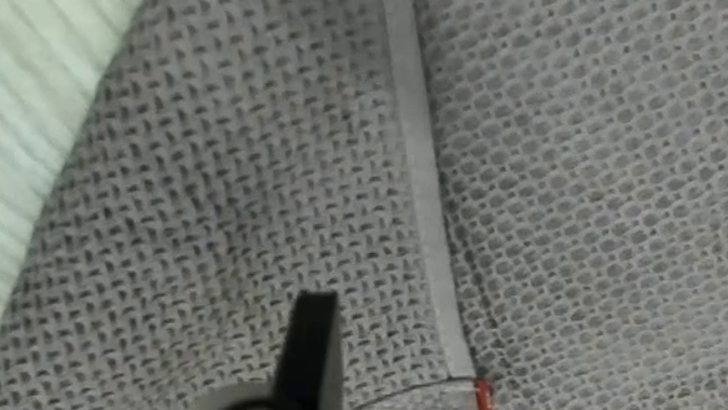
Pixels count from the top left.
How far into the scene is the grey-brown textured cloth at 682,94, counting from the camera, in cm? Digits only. 22.9
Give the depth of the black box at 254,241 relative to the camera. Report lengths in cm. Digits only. not in frame
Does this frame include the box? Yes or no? no
